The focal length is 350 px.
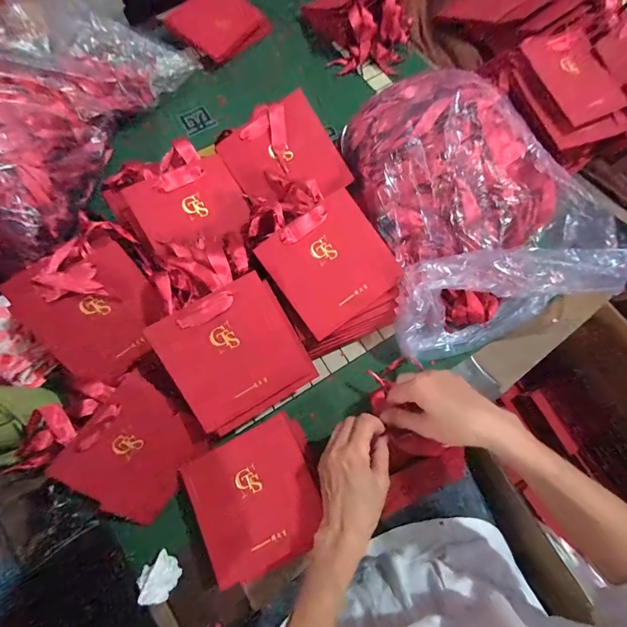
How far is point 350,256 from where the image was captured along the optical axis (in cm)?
42.8

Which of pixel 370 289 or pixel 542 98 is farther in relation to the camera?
pixel 542 98

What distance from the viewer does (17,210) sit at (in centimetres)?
44.8

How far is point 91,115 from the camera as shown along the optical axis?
569mm

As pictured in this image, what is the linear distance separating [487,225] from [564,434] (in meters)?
0.550

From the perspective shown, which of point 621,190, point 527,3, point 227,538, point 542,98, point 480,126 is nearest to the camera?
point 227,538

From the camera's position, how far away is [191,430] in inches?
16.55

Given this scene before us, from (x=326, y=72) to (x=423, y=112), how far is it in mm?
333

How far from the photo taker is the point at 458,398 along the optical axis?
353mm

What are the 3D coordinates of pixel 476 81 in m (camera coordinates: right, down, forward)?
(0.215, -0.305, 0.456)

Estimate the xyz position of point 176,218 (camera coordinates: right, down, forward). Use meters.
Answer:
(-0.177, -0.123, 0.446)

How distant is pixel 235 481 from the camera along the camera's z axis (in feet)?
1.344

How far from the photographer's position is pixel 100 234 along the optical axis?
0.439 metres

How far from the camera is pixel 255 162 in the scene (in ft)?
1.530

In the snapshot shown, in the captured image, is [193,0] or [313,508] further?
[193,0]

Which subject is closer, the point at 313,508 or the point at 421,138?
the point at 313,508

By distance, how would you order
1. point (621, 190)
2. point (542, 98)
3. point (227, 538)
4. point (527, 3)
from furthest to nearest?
point (527, 3), point (621, 190), point (542, 98), point (227, 538)

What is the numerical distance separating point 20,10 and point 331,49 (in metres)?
0.498

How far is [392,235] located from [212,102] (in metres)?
0.459

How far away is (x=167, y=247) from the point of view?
44.4 cm

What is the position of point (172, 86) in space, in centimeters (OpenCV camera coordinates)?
(-25.1, -40.6, 61.7)

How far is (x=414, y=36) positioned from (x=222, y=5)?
375mm

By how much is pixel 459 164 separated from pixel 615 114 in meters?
0.297
